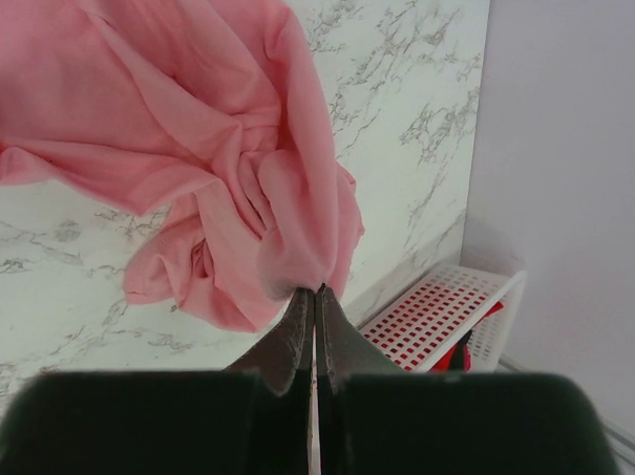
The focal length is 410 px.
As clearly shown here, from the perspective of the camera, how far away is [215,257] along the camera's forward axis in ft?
0.876

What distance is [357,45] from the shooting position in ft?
1.020

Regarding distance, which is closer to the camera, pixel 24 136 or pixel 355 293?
pixel 24 136

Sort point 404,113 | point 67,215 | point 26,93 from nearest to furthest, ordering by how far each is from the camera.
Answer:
point 26,93 < point 67,215 < point 404,113

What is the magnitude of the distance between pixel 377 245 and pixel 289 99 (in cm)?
25.6

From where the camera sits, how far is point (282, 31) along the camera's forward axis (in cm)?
22.8

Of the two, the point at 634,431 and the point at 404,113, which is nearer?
the point at 404,113

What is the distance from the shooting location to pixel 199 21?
7.96 inches

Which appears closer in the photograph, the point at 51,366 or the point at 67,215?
the point at 67,215

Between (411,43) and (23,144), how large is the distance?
0.297 metres

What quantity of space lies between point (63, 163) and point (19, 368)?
13.3cm

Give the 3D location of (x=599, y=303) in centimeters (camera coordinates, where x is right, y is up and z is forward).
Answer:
(33.5, -7.8, 47.9)

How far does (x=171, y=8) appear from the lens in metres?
0.201

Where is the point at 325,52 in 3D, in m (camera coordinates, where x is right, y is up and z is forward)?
(0.006, 0.133, 0.294)

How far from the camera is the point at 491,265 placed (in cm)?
58.1

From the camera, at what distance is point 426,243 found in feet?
1.727

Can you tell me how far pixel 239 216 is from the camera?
23.8 centimetres

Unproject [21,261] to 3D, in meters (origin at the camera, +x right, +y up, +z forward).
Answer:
(-0.159, -0.013, 0.219)

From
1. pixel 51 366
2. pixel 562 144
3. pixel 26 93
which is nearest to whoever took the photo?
pixel 26 93

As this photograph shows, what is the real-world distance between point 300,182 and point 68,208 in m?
0.132

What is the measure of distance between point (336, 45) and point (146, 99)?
149mm

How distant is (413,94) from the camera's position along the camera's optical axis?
1.250ft

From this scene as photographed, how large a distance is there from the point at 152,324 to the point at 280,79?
191mm
